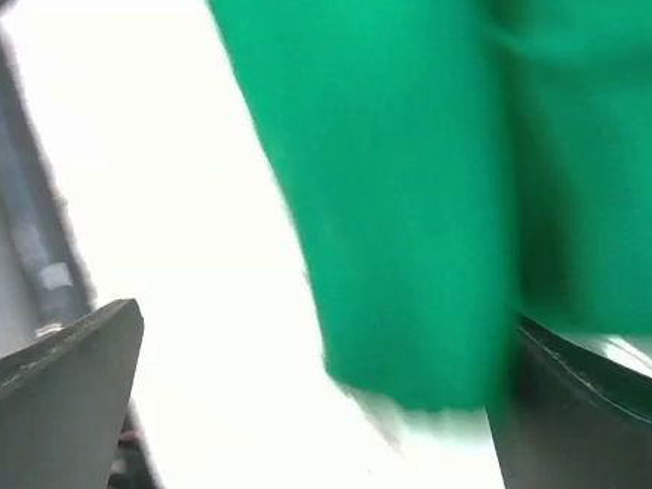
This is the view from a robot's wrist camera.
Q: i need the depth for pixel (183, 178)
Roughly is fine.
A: Pixel (183, 178) is at a depth of 26 cm.
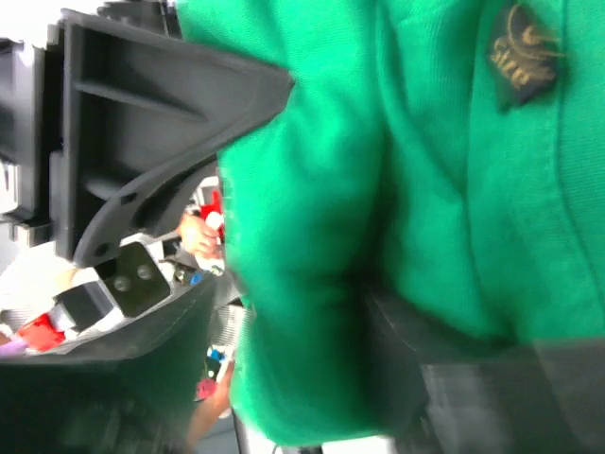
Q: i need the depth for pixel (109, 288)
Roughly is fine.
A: Pixel (109, 288) is at a depth of 20 cm.
